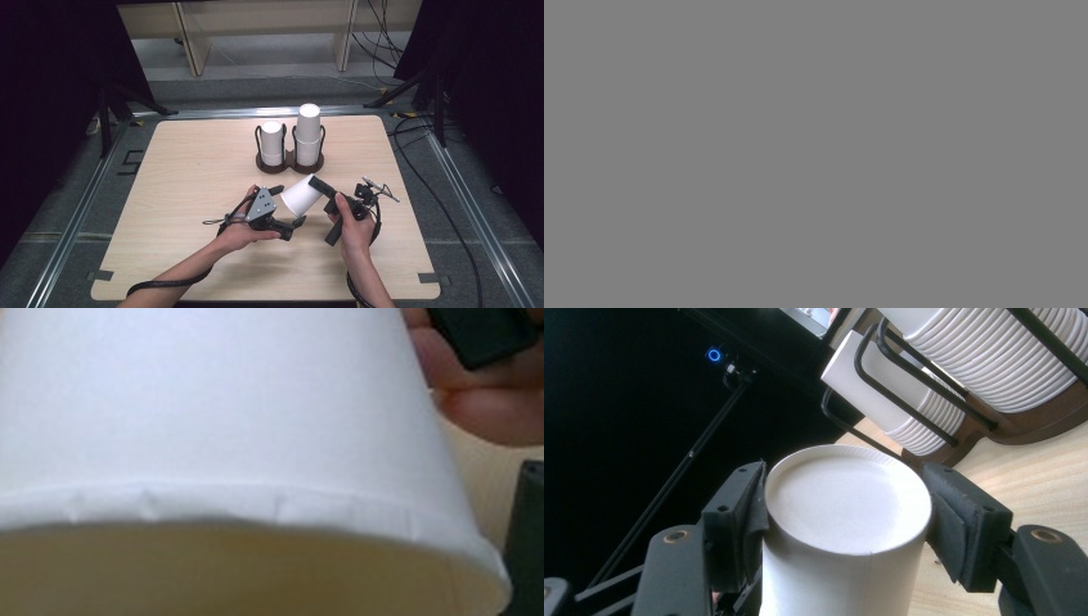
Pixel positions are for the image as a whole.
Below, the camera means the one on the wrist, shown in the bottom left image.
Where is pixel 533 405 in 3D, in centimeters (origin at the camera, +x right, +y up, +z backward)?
(6.3, 1.4, -17.4)

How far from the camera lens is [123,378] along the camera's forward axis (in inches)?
2.84

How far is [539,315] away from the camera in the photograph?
17.0 centimetres

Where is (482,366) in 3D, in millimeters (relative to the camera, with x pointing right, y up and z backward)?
(48, 23, -164)

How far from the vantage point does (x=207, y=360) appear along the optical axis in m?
0.07

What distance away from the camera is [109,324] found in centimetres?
7.6

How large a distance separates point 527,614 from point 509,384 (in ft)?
0.31

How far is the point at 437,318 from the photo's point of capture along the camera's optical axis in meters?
0.17

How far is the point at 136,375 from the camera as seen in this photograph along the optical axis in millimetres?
72

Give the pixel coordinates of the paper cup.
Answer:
[210,378]

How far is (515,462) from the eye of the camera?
0.29m

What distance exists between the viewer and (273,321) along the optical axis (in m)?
0.08

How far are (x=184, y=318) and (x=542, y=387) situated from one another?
0.411 feet
